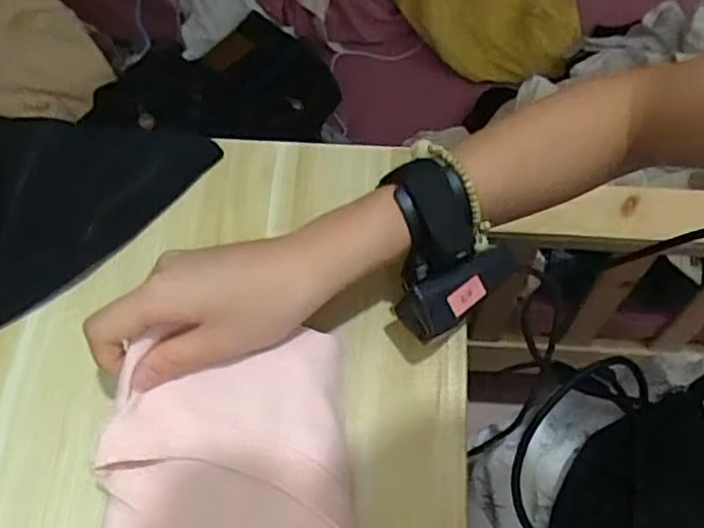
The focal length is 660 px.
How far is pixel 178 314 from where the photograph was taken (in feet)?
1.054

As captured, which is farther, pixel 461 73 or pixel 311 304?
pixel 461 73

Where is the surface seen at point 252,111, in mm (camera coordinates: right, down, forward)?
(-122, -188, 854)

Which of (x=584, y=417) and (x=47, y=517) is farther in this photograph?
(x=584, y=417)

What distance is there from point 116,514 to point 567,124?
12.30 inches

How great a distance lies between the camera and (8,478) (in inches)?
14.15

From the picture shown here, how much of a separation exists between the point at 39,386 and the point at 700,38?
0.810m

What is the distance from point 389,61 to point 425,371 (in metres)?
0.749

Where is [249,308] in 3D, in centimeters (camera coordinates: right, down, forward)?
(-4.9, 2.3, 32.5)

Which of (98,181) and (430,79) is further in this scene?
(430,79)

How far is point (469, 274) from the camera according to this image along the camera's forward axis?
0.357m

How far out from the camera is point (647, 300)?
74.0 cm

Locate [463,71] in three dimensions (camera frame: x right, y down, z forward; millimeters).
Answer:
(175, -296, 1031)

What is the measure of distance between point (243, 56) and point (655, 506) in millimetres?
704

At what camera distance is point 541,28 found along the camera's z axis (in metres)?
1.016

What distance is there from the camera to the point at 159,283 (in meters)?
0.319

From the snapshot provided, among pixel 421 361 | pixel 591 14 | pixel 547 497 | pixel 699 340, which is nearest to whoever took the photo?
pixel 421 361

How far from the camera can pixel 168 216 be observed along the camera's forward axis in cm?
43.9

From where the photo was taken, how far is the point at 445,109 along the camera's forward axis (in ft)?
3.411

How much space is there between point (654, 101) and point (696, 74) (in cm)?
2.3

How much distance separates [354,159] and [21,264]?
223 millimetres

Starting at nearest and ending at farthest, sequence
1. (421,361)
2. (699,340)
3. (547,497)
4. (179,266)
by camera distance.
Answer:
1. (179,266)
2. (421,361)
3. (547,497)
4. (699,340)

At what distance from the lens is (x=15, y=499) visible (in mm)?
354
